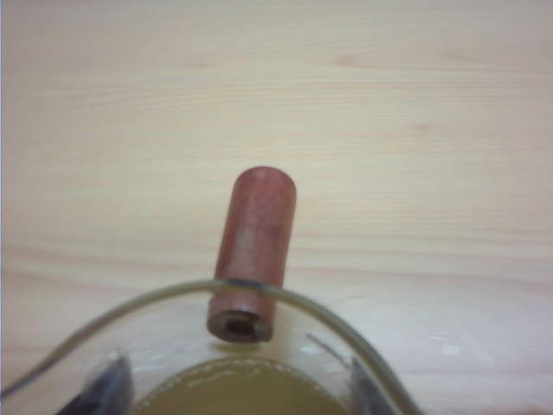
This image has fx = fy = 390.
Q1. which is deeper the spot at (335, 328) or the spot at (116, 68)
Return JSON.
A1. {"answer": "spot at (116, 68)"}

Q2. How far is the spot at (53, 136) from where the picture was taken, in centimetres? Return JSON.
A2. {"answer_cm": 20.7}

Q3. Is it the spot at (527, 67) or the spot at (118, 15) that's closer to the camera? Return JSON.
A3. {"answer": "spot at (527, 67)"}

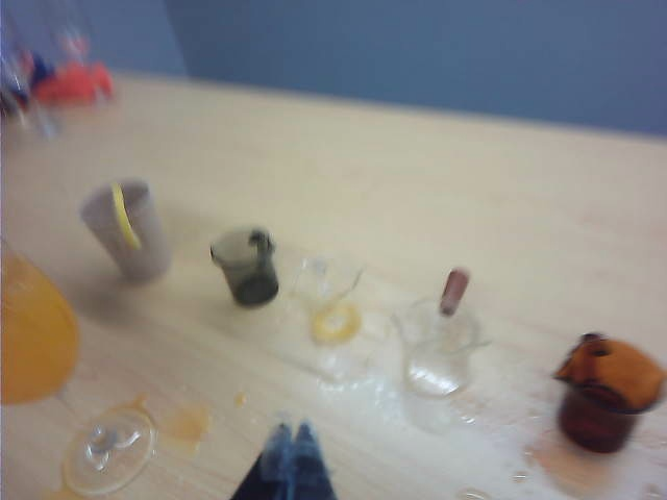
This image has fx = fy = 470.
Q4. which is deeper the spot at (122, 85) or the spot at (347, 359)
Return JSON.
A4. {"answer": "spot at (122, 85)"}

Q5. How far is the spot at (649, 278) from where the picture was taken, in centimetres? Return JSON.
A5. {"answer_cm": 44.7}

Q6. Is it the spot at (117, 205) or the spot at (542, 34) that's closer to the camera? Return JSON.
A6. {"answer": "spot at (117, 205)"}

